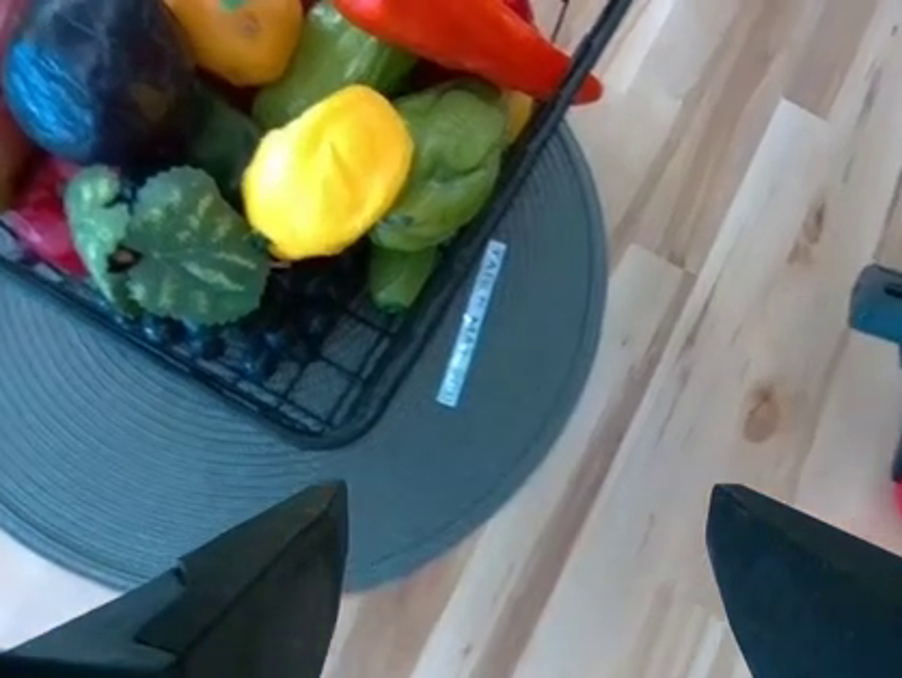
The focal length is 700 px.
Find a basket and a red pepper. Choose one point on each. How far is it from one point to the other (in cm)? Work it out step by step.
Basket: pixel (318, 400), depth: about 34.8 cm
Red pepper: pixel (35, 219), depth: about 27.1 cm
Gap across the image: about 11.8 cm
Depth gap = 34.8 - 27.1 = 7.7 cm
Total distance = sqrt(gap across the image^2 + depth gap^2) = sqrt(11.8^2 + 7.7^2) = 14.1 cm
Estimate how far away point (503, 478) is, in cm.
35.5
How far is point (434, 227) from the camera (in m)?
0.287
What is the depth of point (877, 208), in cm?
42.4
